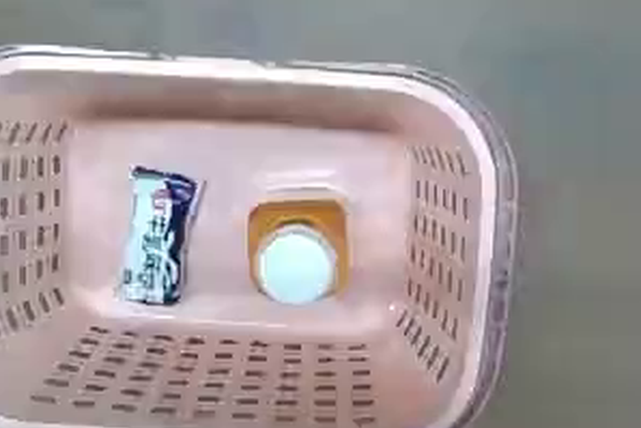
1. Give me the width of the small whitish packet seen at (164,198), please.
1.4in.
2. Tell me the actual length of the small whitish packet seen at (164,198).
3.4in.
3. So how far away from us is the pink basket in this picture?
19.6in.
